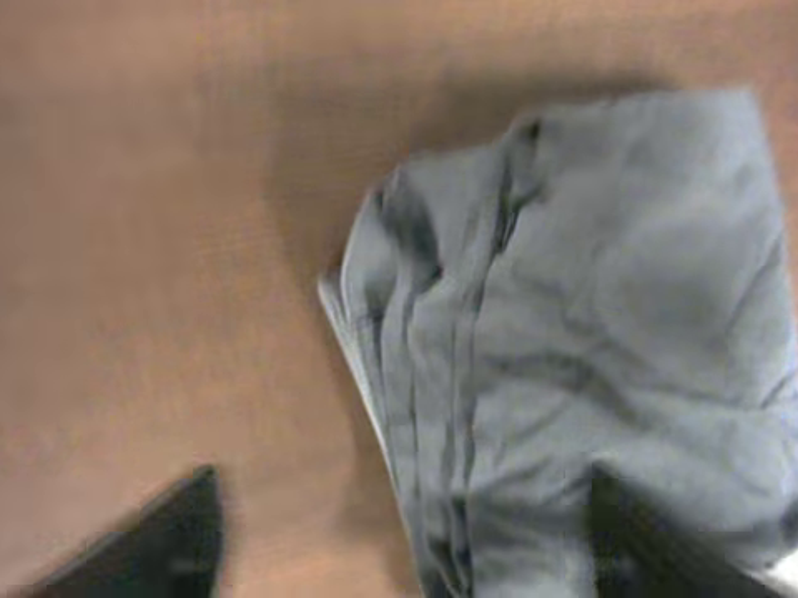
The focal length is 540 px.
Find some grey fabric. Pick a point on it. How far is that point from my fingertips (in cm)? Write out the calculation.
Where the fingertips would meet: at (402, 491), depth ≈ 9.5 cm
Grey fabric: at (556, 293), depth ≈ 31.4 cm
Forward = object depth - fingertip depth = 31.4 - 9.5 = 21.9 cm
Right of the fingertips ≈ 8.7 cm
Down from the fingertips ≈ -3.8 cm
Straight-line distance = √(forward² + right² + down²) = √(21.9² + 8.7² + (-3.8)²) = 23.9 cm
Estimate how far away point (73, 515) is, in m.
0.275
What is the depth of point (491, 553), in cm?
28.8
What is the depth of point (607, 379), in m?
0.308
